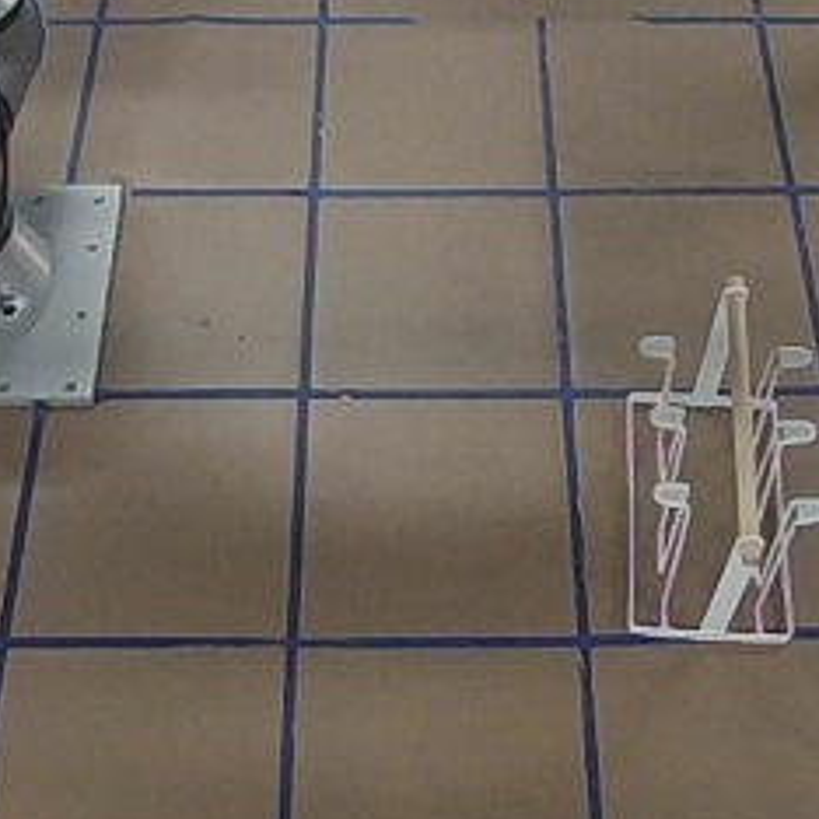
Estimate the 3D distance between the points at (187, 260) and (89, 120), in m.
0.217
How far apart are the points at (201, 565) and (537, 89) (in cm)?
63.3
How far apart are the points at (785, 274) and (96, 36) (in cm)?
77.7
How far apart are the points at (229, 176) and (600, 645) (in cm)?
61.3
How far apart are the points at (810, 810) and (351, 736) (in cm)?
36.0
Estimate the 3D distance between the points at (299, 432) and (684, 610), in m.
0.372
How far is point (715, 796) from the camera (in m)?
1.000
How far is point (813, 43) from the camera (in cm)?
139.9
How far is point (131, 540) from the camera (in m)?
1.113
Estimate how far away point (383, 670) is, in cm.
105.4
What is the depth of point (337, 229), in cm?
127.5
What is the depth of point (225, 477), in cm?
114.4
